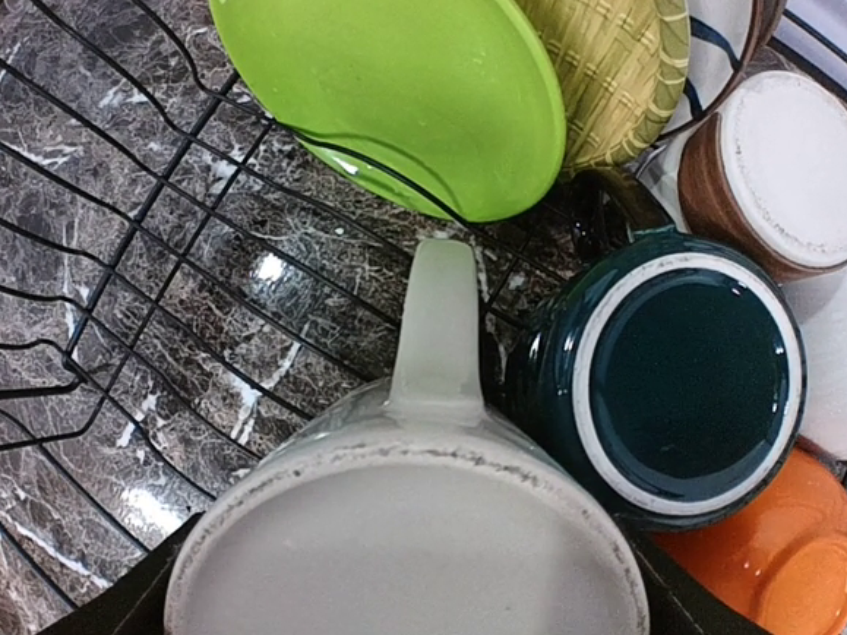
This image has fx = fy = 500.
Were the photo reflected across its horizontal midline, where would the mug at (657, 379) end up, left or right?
Right.

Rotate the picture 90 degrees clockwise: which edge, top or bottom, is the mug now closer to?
Bottom.

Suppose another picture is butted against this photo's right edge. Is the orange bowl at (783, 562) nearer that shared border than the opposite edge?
Yes.

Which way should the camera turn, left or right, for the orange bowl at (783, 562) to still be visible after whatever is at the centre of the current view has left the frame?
Right.

